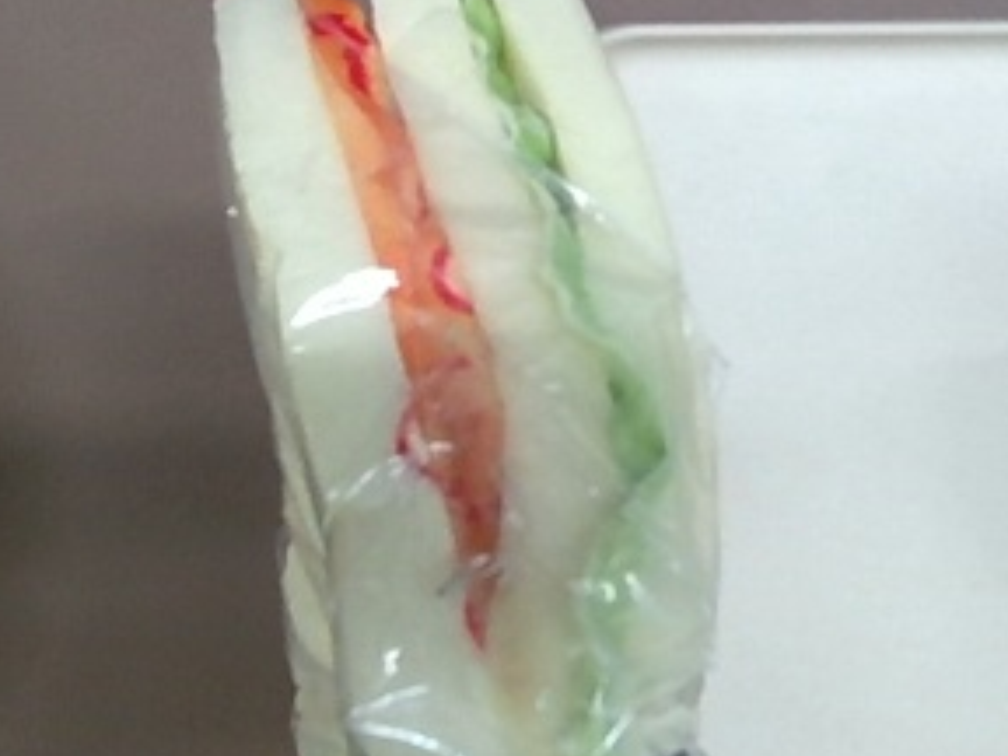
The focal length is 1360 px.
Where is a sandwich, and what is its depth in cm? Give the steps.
Location: (491, 418)
Opposite edges: (284, 532), (712, 481)
Size in pixels = √((712 − 284)² + (532 − 481)²) = 431 px
Actual size ≈ 4.4 cm
Depth = focal length × actual size ÷ size in pixels = 1360 × 4.4 ÷ 431 = 13.9 cm
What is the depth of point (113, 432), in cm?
40.4
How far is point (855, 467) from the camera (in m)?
0.419
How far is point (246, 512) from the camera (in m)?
0.409
